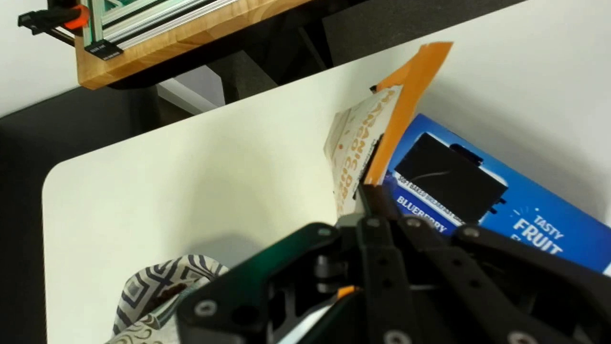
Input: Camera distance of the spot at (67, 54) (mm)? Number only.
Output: 785
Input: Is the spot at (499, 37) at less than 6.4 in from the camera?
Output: no
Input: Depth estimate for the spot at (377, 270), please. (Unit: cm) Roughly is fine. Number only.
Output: 9
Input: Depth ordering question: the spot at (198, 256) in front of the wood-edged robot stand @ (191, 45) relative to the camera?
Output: yes
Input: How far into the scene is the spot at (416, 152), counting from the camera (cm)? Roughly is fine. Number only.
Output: 33
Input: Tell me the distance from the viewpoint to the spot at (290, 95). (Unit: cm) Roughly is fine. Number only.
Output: 43
